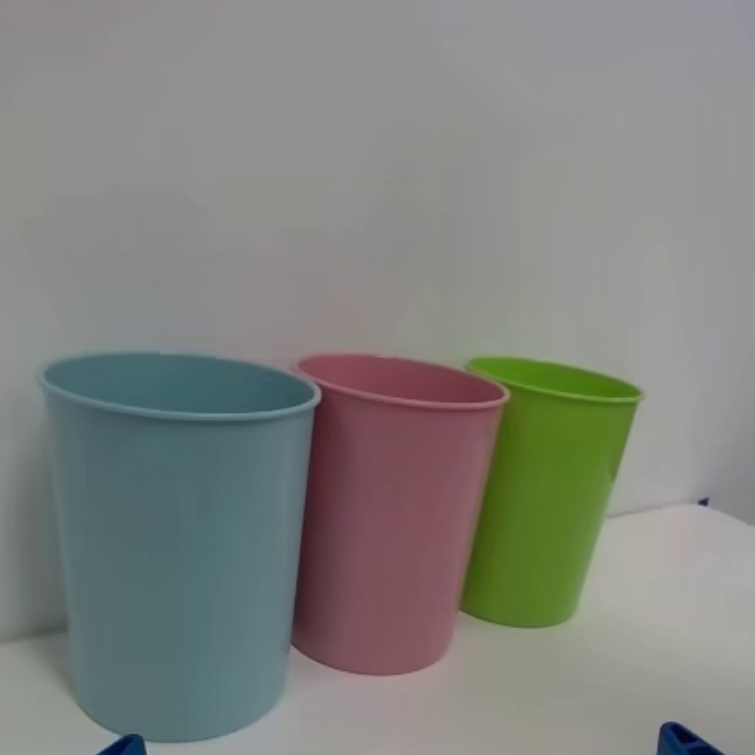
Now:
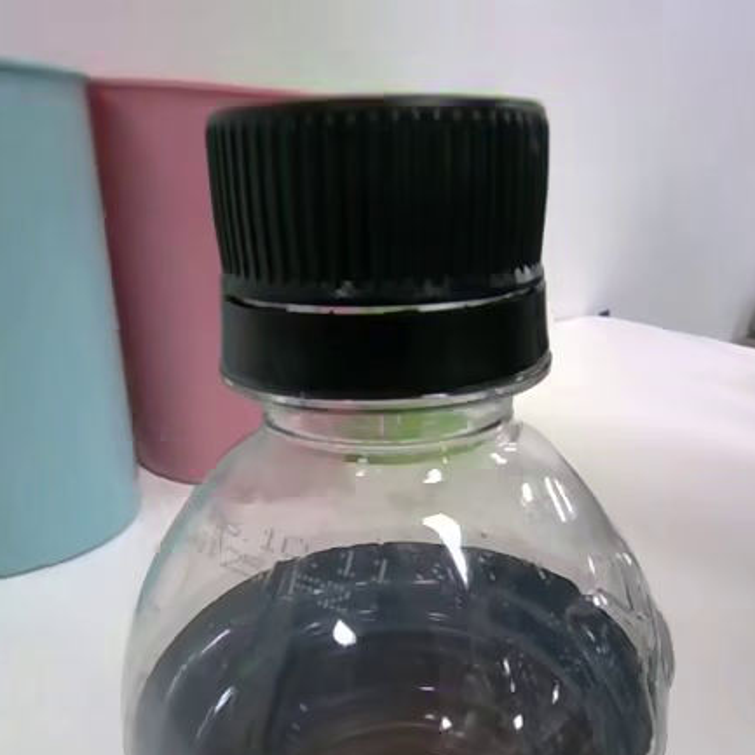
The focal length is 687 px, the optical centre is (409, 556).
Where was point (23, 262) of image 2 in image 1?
[255, 533]
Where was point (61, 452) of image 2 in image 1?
[247, 656]
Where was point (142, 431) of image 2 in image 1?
[296, 616]
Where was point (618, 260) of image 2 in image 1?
[721, 458]
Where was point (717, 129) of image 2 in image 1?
out of view
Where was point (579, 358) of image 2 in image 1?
[672, 558]
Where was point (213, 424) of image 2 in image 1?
[355, 626]
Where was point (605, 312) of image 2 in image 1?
[704, 501]
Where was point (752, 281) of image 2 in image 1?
out of view
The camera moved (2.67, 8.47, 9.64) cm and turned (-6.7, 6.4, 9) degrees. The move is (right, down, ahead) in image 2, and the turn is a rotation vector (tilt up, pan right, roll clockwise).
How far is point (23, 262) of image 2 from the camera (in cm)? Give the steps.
Match in image 1: (255, 533)
Lens distortion: small
Corrected for the turn = (255, 533) rotated by (6.7, -6.4, -9) degrees = (162, 482)
Shift in y = 482 - 262 = 220 px
Pixels from centre = 482 - 556 = -74 px
Depth = (focal length * move down - pixels from centre * move ahead) / shift = (687 * 8.47 - (-74) * 9.64) / 220 = (5818.89 - (-713.36)) / 220 = 6532.25 / 220 = 29.7 cm
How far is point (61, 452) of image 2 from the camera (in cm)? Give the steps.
Match in image 1: (247, 656)
Lens distortion: small
Corrected for the turn = (247, 656) rotated by (6.7, -6.4, -9) degrees = (178, 608)
Shift in y = 608 - 452 = 156 px
Pixels from centre = 608 - 556 = 52 px
Depth = (focal length * move down - pixels from centre * move ahead) / shift = (687 * 8.47 - 52 * 9.64) / 156 = (5818.89 - 501.28) / 156 = 5317.61 / 156 = 34.1 cm
